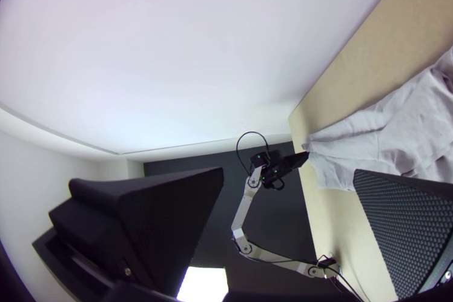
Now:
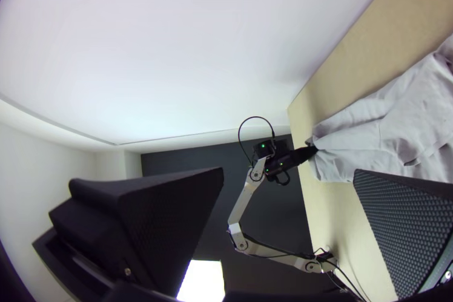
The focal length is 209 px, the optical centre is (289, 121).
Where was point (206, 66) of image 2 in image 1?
[206, 79]
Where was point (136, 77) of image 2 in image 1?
[138, 90]
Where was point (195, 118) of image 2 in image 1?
[196, 128]
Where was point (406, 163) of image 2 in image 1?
[403, 173]
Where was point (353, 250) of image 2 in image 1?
[355, 256]
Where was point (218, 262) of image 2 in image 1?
[223, 270]
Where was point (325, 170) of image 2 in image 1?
[326, 177]
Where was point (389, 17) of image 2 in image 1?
[387, 30]
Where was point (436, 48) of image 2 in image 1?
[434, 63]
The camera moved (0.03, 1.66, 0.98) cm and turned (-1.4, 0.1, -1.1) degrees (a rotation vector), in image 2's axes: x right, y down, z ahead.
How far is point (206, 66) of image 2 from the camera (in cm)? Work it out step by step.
Match in image 1: (206, 79)
Lens distortion: too large to triangulate
Estimated depth ≈ 50.2 cm
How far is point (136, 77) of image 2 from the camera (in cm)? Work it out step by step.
Match in image 1: (138, 90)
Lens distortion: too large to triangulate
Estimated depth ≈ 44.3 cm
